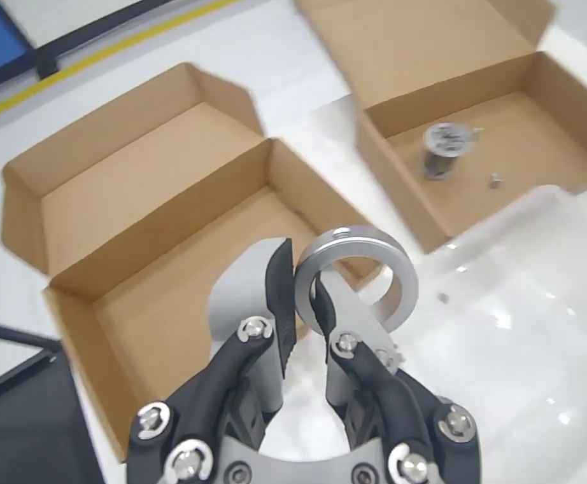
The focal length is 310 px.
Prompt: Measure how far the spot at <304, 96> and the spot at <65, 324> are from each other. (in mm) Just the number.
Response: 1202

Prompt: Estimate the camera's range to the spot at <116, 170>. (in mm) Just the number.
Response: 440

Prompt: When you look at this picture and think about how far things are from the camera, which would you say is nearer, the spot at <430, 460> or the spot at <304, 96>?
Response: spot at <430, 460>

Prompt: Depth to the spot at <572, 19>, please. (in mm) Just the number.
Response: 1661

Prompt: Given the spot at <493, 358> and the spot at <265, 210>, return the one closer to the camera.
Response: spot at <493, 358>

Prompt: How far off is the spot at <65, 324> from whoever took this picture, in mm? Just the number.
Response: 302

